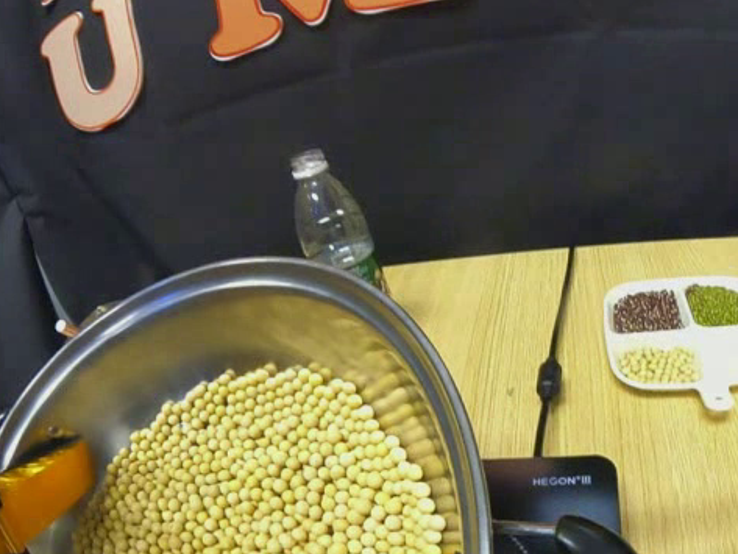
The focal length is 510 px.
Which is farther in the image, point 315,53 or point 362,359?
point 315,53

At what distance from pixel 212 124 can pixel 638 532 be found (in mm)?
777

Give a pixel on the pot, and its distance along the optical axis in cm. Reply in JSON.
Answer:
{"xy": [186, 331], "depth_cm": 26.6}

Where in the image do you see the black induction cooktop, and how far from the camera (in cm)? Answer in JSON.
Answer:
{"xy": [553, 495], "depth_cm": 24.2}

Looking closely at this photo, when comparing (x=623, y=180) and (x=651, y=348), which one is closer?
(x=651, y=348)

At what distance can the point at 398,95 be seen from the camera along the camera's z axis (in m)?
0.617

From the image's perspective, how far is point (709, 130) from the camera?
49.6 centimetres

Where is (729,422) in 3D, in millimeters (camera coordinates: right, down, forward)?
(263, 120, 285)

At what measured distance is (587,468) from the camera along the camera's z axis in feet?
0.820

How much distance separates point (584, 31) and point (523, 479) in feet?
1.774

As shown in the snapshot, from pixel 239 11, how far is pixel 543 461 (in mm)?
716

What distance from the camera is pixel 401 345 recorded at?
176 millimetres

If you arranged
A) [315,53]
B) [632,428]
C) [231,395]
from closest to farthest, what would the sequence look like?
[231,395] < [632,428] < [315,53]

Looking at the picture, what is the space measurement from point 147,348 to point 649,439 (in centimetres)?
34.8

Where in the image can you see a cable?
(551, 365)

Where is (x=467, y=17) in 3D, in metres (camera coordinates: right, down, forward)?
(0.088, -0.360, 0.525)

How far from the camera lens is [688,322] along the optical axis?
1.253 ft

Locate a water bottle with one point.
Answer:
(329, 222)

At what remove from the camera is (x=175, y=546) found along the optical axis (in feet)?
0.680

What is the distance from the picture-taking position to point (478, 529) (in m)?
0.110

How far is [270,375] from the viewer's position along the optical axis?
0.870 ft
